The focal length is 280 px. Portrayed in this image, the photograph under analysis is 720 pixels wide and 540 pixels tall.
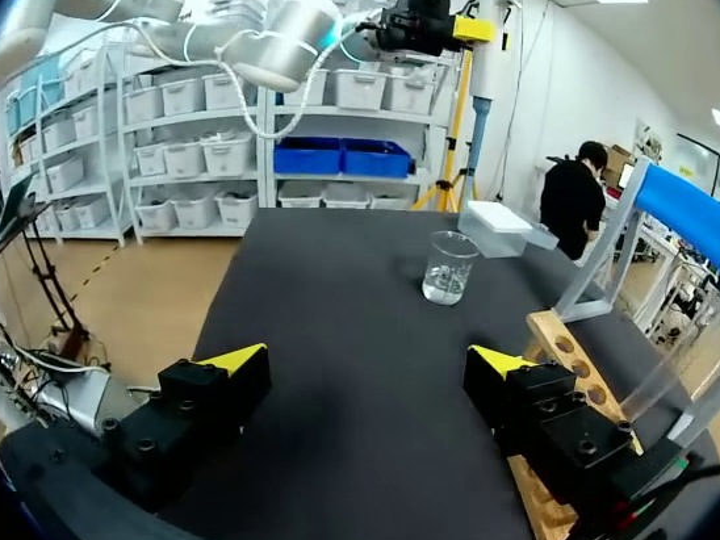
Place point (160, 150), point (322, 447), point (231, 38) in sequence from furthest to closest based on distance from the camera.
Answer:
point (160, 150) → point (231, 38) → point (322, 447)

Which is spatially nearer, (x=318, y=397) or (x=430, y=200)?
(x=318, y=397)

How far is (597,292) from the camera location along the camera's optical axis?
398mm

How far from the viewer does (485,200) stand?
7.953ft

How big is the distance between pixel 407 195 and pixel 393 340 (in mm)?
2064

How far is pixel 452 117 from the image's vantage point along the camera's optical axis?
4.824 feet

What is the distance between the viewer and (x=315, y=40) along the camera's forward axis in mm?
296

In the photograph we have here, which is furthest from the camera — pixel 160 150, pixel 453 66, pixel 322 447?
pixel 160 150

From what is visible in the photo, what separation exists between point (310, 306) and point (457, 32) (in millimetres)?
355

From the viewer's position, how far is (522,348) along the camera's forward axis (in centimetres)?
29.5

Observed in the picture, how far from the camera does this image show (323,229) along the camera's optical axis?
1.712ft

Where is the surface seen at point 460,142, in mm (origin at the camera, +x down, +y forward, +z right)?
(-1079, 2075, 854)

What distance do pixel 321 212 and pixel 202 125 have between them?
1.92 m

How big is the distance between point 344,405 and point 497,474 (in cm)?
15.7

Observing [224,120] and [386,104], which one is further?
[224,120]

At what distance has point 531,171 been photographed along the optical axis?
2.30 metres

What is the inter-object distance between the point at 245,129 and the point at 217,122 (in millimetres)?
280

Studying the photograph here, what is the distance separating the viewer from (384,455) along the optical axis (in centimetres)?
19.5

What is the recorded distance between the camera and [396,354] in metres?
0.29

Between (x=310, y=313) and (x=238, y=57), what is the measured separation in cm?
37.2

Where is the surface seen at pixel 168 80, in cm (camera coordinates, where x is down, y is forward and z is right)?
(-149.9, 145.3, -159.5)

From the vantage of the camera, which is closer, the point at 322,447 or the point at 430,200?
the point at 322,447

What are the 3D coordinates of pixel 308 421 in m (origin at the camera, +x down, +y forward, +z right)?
(0.134, 0.217, -0.047)
